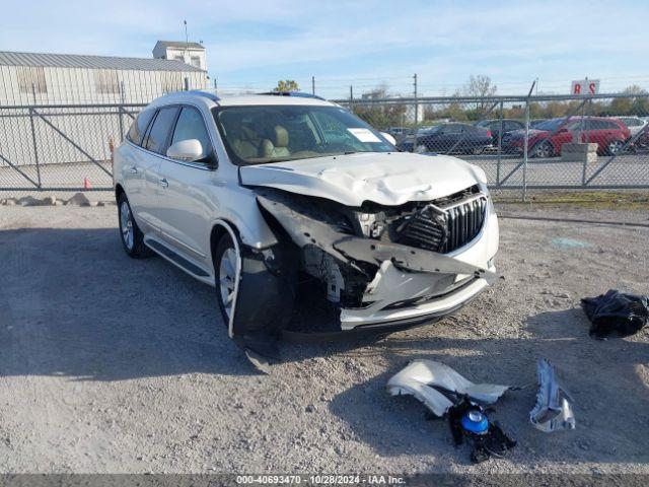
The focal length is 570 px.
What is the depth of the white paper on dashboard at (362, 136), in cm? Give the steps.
Edges: (347, 128), (380, 141)
Physical span ≈ 34.9 cm
Apparent span = √((380 − 347)² + (141 − 128)²) = 35 px
Distance = focal length × physical span ÷ apparent span = 570 × 34.9 ÷ 35 = 568.4 cm
